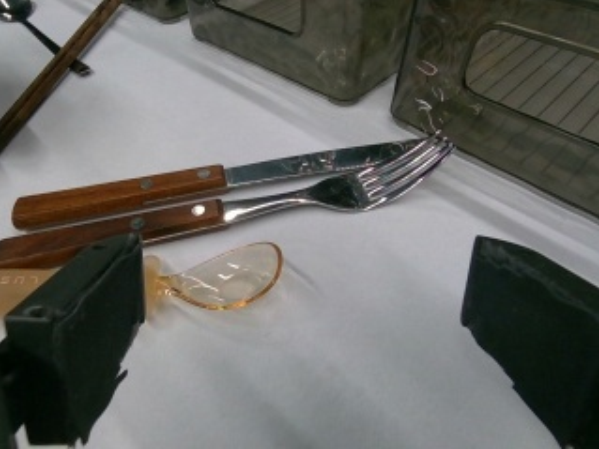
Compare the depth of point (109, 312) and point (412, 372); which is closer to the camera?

Point (109, 312).

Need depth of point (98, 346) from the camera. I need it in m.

0.070m.

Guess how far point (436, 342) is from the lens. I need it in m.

0.143m.

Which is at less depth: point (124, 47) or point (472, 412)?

Point (472, 412).

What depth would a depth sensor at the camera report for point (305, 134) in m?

0.219m.

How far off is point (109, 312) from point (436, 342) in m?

0.110m.

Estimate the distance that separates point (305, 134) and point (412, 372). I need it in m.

0.131m.

